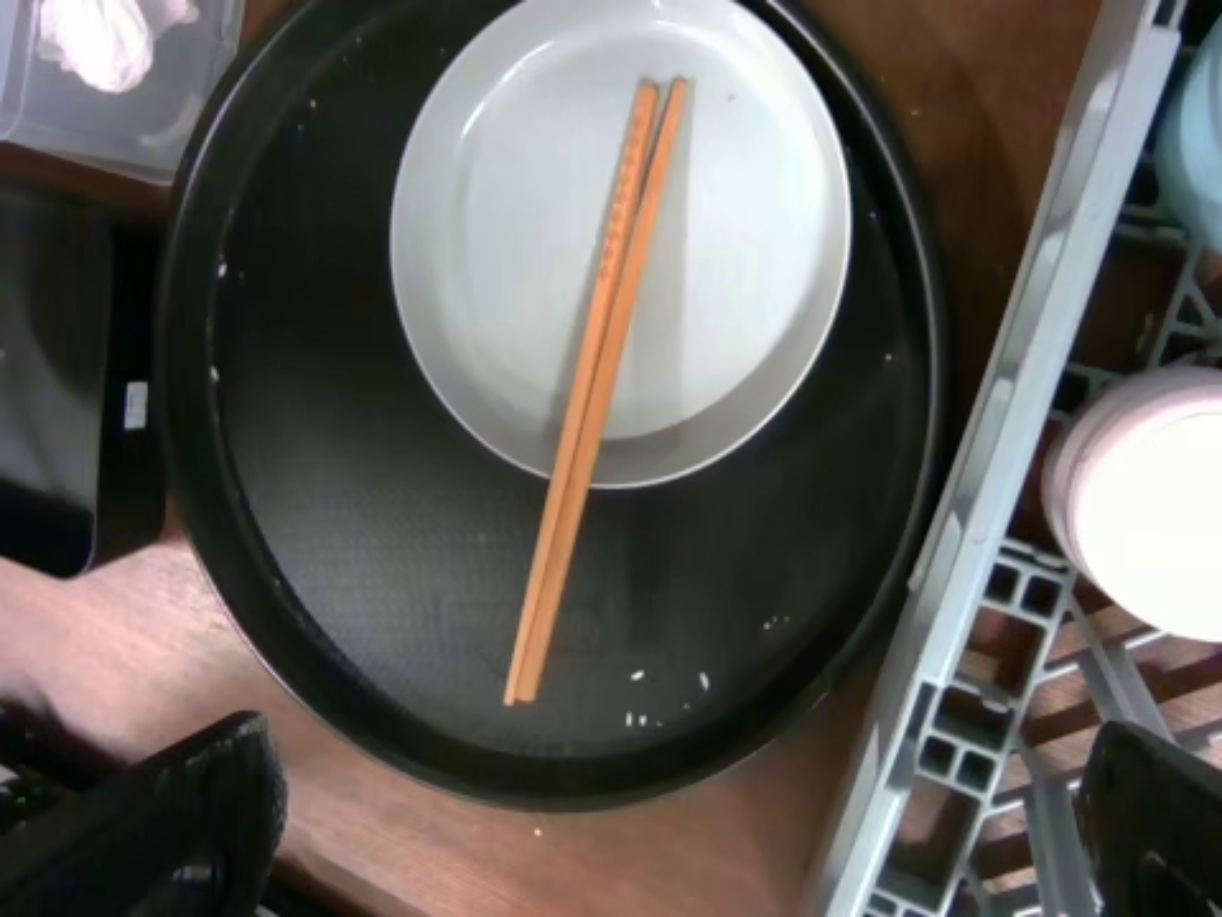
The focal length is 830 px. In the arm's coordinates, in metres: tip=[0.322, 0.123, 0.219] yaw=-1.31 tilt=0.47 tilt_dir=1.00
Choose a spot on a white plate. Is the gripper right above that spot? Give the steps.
White plate: pixel (510, 161)
Spot straight below the gripper: (865, 502)
Offset right in the image: about -0.145 m
Offset up in the image: about 0.133 m
Image right, in the arm's axes = (cos(yaw), sin(yaw)) = (cos(-1.31), sin(-1.31)) = (0.258, -0.966)
Image up, in the arm's axes = (-sin(yaw), cos(yaw)) = (0.966, 0.258)
Move = offset right * image right + offset up * image up = -0.145 * (0.258, -0.966) + 0.133 * (0.966, 0.258) = (0.091, 0.174) m
Target = tip + move = (0.322, 0.123) + (0.091, 0.174) = (0.413, 0.297) m
Length of the move = sqrt(0.091^2 + 0.174^2) = 0.196 m
Lined up (within 0.02 m)? 0.196 >= 0.02, so no
